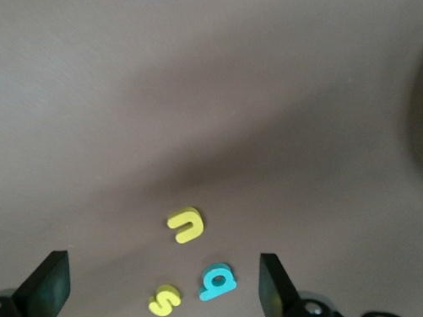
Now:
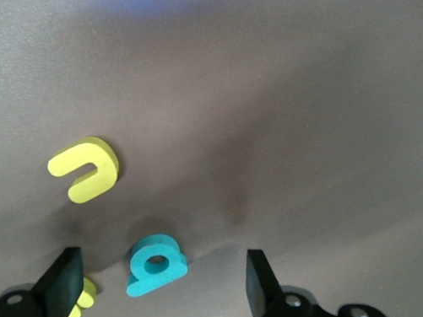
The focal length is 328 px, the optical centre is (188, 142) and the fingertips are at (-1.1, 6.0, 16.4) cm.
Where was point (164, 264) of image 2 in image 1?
[223, 281]
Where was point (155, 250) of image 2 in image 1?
[218, 272]
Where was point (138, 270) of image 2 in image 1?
[208, 283]
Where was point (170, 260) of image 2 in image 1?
[227, 278]
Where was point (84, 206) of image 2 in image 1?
[181, 245]
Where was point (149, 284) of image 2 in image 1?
[214, 293]
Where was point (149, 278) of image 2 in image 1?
[214, 289]
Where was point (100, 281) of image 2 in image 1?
[184, 290]
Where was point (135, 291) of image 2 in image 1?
[205, 296]
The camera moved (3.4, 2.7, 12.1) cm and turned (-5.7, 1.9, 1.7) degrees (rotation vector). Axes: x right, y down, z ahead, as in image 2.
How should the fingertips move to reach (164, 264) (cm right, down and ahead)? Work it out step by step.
Same point in image 1: (223, 281)
Lens distortion: small
Without the rotation = (223, 281) rotated by (5.7, -1.9, -1.7) degrees = (214, 243)
Parallax in x = 214 - 164 = 50 px
Pixels from centre = 214 - 188 = 26 px
Depth = (focal length · move right - pixels from centre · move ahead) / parallax = (328 · 3.4 - 26 · 12.1) / 50 = (1115.2 - 314.6) / 50 = 800.6 / 50 = 16.0 cm
Right of the camera = (x - centre x) · depth / focal length = (164 - 188) · 16.0 / 328 = -1.2 cm
Down from the camera = (y - centre y) · depth / focal length = (264 - 142) · 16.0 / 328 = 6.0 cm
Offset = (right, down, depth) - fingertips = (-1.2, 6.0, 16.0) - (-1.1, 6.0, 16.4) = (-0.1, 0.0, -0.4) cm
Is that point where the fingertips would close? yes
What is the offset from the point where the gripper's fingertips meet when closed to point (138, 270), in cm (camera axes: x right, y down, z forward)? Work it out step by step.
Same point in image 1: (208, 283)
Lens distortion: small
Without the rotation = (208, 283) rotated by (5.7, -1.9, -1.7) degrees = (200, 245)
Parallax in x = 200 - 138 = 62 px
Pixels from centre = 200 - 188 = 12 px
Depth = (focal length · move right - pixels from centre · move ahead) / parallax = (328 · 3.4 - 12 · 12.1) / 62 = (1115.2 - 145.2) / 62 = 970 / 62 = 15.6 cm
Right of the camera = (x - centre x) · depth / focal length = (138 - 188) · 15.6 / 328 = -2.4 cm
Down from the camera = (y - centre y) · depth / focal length = (270 - 142) · 15.6 / 328 = 6.1 cm
Offset = (right, down, depth) - fingertips = (-2.4, 6.1, 15.6) - (-1.1, 6.0, 16.4) = (-1.3, 0.1, -0.8) cm
Is that point where the fingertips would close? yes
